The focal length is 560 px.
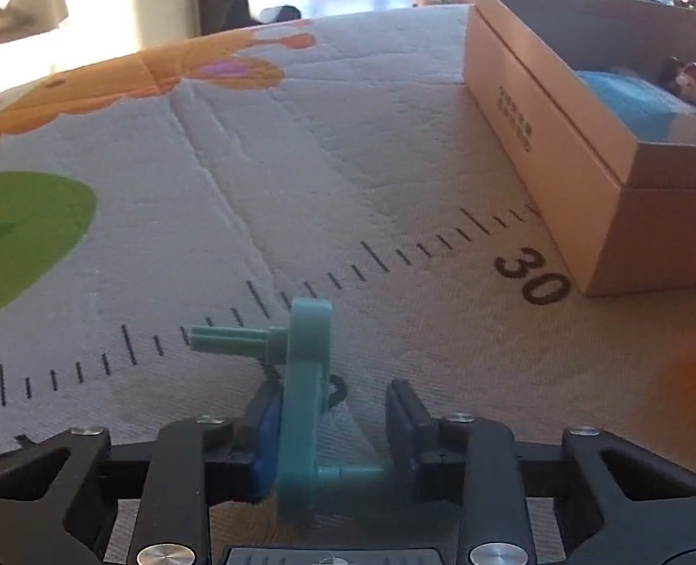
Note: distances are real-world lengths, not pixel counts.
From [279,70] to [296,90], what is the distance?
0.030m

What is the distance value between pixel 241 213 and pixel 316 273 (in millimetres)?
51

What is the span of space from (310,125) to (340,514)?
0.219 m

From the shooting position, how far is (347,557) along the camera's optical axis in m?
0.062

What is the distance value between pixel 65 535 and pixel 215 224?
0.188 meters

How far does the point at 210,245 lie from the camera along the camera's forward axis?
0.230 meters

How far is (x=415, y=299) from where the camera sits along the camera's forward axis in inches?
8.22

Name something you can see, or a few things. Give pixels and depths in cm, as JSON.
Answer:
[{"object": "teal plastic crank", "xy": [304, 390], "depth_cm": 13.7}, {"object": "printed play mat", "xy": [195, 182], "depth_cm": 26.1}]

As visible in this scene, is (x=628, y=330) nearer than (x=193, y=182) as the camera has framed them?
Yes

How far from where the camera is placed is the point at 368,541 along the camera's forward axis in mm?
134

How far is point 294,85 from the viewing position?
0.335 m

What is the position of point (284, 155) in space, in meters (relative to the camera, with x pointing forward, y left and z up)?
(0.280, 0.032, 0.064)

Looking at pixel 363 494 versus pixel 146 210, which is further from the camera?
pixel 146 210

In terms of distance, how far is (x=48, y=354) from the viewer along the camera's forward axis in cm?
18.4

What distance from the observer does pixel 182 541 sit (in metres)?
0.065

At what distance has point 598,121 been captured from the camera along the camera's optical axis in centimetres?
18.6

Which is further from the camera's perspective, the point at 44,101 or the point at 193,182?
the point at 44,101

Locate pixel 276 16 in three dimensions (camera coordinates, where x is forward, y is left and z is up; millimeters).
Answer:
(1803, 245, 924)
